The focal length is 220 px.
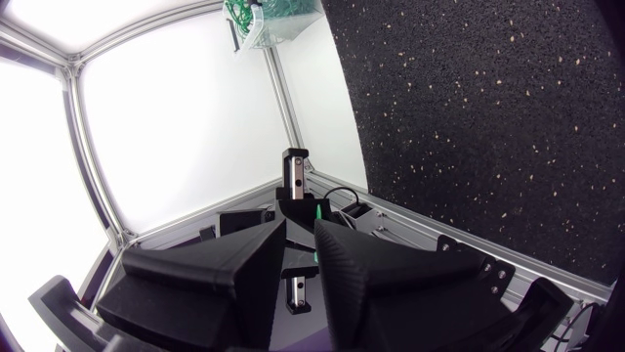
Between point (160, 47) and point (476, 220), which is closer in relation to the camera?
point (476, 220)

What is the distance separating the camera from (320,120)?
635 millimetres

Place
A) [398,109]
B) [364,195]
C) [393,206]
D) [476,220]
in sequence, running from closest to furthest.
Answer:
[476,220]
[398,109]
[393,206]
[364,195]

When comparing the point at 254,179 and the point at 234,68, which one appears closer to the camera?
the point at 234,68

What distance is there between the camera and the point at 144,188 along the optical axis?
62.8 cm

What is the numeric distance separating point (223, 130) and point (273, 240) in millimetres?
709

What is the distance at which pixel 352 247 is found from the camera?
6.6 centimetres

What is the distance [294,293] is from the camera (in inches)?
7.48

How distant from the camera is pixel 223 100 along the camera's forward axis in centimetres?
70.3

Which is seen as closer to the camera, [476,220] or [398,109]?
[476,220]

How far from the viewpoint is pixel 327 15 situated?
0.394 metres

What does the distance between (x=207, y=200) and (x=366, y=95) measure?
0.627m

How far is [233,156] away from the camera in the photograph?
2.469ft

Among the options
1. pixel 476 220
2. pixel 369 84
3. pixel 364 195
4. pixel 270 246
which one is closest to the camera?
pixel 270 246

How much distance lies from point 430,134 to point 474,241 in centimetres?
18.9

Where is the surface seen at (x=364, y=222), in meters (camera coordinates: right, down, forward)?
(0.136, 0.127, 0.469)

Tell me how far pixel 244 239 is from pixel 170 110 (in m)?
0.735

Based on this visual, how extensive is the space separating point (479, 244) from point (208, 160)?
0.773 m

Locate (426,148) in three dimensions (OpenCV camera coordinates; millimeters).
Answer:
(200, -27, 322)

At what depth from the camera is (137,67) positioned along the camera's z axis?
547 millimetres

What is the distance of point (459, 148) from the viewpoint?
0.859 ft

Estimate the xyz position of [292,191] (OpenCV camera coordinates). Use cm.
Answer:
(-1.0, 2.4, 20.3)

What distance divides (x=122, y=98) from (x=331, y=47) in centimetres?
68.6
